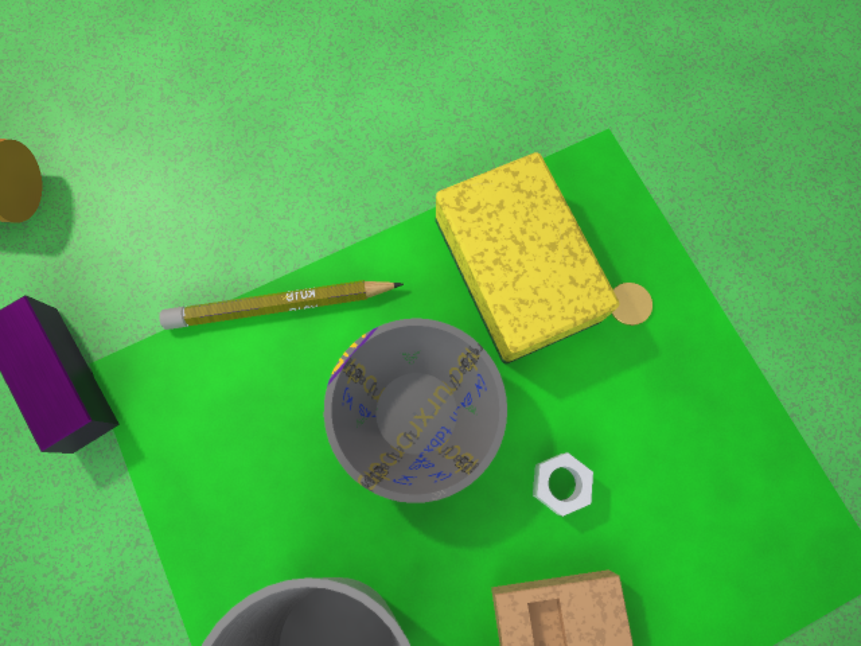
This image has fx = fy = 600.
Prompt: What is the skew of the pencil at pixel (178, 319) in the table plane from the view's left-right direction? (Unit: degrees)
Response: 9°

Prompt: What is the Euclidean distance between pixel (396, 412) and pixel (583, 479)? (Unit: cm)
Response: 9.7 cm

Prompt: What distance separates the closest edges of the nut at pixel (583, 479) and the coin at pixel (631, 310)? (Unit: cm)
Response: 7.7 cm

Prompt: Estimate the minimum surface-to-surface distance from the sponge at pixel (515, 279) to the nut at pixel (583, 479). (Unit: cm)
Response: 5.2 cm

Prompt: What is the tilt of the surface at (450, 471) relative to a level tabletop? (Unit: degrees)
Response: 58°

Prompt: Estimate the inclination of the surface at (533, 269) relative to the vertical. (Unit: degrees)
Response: 90°

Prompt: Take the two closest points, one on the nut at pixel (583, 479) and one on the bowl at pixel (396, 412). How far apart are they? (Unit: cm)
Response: 3.0 cm

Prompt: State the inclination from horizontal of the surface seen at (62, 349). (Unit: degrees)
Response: 90°

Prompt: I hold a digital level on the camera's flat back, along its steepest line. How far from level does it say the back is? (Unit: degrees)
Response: 14°

